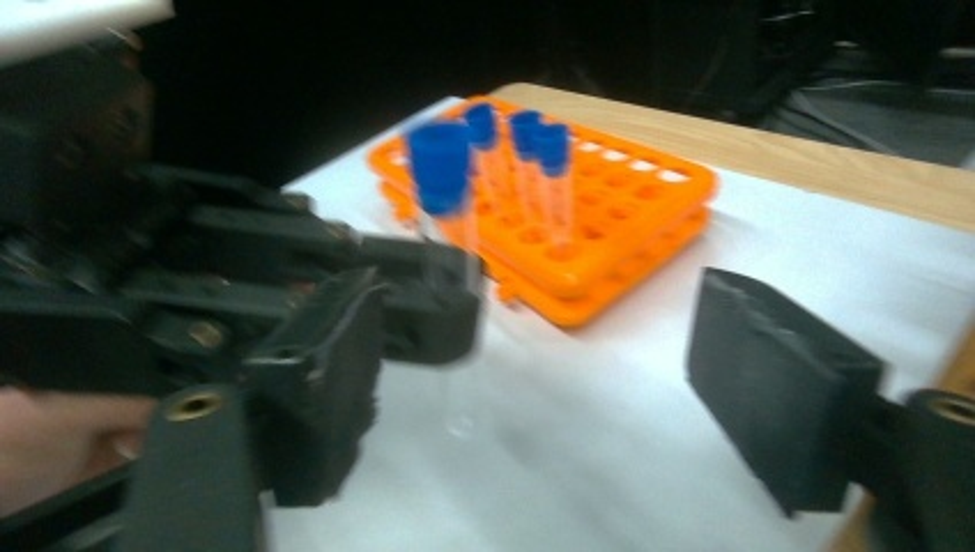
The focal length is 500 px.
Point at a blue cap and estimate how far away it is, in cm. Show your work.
Pixel: (438, 143)
Opposite edges: (435, 122), (447, 213)
Apparent size = √((447 - 435)² + (213 - 122)²) = 92 px
Real size ≈ 2.2 cm
Depth = focal length × real size / apparent size = 500 × 2.2 / 92 = 12.0 cm
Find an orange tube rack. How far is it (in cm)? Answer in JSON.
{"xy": [640, 189], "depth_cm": 28.8}
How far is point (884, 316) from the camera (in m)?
0.244
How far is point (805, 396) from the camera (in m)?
0.068
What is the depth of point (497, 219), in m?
0.293
